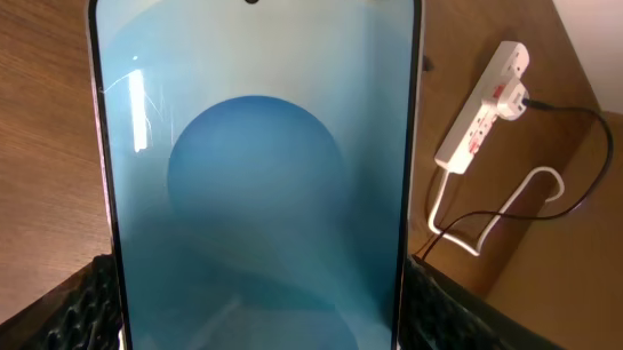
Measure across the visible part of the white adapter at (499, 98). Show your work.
Physical span: about 20.3 cm
Endpoints: (455, 173), (527, 52)
Span in pixels = sqrt((527 - 455)^2 + (173 - 52)^2) = 141 px
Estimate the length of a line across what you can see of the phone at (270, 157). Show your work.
Physical span: about 7.0 cm
Endpoints: (101, 160), (411, 155)
Span in pixels = sqrt((411 - 101)^2 + (160 - 155)^2) = 310 px
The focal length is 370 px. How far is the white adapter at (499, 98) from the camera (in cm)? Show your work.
Distance from the camera = focal length * physical span / span in pixels = 370 * 20.3 / 141 = 53.3 cm
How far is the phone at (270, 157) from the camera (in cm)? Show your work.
Distance from the camera = focal length * physical span / span in pixels = 370 * 7.0 / 310 = 8.4 cm
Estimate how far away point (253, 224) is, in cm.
8.6
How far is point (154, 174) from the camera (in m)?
0.084
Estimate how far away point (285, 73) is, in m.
0.079
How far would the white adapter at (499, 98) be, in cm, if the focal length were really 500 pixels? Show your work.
Distance from the camera = focal length * physical span / span in pixels = 500 * 20.3 / 141 = 72.0 cm
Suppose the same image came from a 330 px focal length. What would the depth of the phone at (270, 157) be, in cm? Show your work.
Distance from the camera = focal length * physical span / span in pixels = 330 * 7.0 / 310 = 7.5 cm
